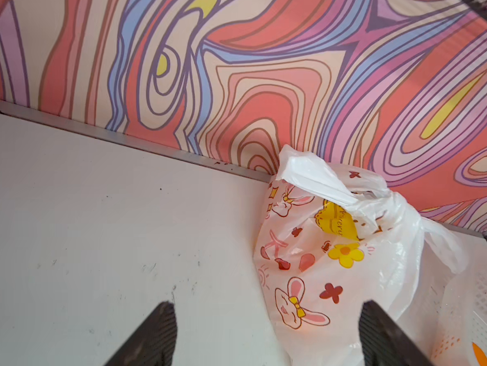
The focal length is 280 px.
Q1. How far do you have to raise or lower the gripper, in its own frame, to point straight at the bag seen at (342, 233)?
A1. 5.3 inches down

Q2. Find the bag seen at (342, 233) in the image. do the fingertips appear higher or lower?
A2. lower

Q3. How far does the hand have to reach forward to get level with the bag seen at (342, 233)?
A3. around 7.8 inches

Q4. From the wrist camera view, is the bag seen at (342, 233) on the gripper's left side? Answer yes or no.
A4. no

